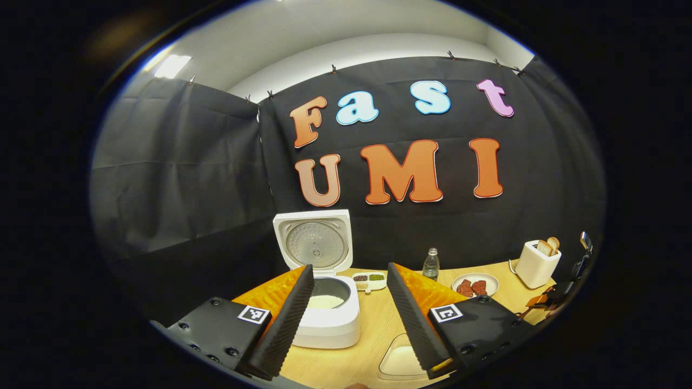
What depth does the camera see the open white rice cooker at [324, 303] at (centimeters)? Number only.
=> 48.5
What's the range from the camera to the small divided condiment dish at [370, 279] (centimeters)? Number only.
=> 68.6
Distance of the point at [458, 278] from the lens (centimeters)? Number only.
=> 51.4
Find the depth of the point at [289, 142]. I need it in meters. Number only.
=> 1.034
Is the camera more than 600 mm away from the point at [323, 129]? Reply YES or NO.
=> YES
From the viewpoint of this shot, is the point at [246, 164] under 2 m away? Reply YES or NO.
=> YES
